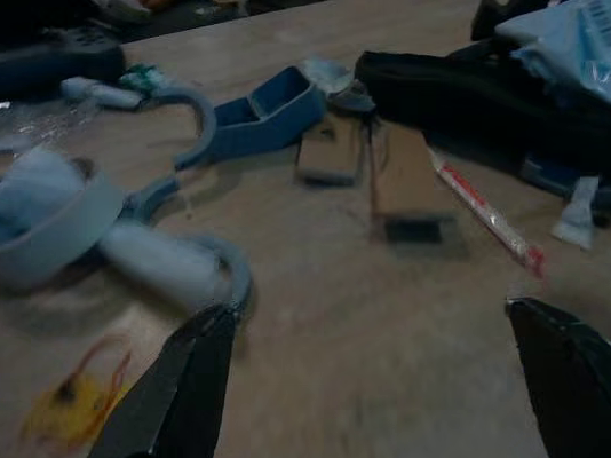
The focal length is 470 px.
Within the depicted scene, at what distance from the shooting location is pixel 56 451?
192 mm

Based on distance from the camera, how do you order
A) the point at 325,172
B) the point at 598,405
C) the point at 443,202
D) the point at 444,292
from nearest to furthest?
the point at 598,405 → the point at 444,292 → the point at 443,202 → the point at 325,172

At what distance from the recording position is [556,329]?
8.5 centimetres

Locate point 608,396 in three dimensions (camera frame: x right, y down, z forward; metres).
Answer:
(0.046, 0.026, 0.069)

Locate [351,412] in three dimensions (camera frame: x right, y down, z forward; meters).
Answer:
(0.020, 0.079, 0.198)

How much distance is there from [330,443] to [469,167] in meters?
0.217

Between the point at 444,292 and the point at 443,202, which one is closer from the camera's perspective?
the point at 444,292

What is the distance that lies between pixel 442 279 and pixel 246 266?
4.15 inches

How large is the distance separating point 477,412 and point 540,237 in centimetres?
12.5

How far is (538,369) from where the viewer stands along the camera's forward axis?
9.1 cm

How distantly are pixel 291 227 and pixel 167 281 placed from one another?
85 mm

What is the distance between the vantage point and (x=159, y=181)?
1.010 feet

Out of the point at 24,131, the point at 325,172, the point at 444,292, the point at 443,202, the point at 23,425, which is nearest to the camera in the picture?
the point at 23,425

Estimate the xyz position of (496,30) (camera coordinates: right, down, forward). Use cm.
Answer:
(15.7, -16.2, 38.4)

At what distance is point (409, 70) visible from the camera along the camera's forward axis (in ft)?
1.156

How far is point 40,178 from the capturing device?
252 mm

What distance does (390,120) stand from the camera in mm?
361

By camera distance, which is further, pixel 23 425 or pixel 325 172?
pixel 325 172

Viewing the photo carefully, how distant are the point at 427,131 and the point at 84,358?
0.899 ft

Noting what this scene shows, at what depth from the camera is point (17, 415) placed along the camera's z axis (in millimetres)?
206

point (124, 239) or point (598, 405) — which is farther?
point (124, 239)

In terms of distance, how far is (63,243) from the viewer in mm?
241

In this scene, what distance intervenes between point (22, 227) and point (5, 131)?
16.9 centimetres
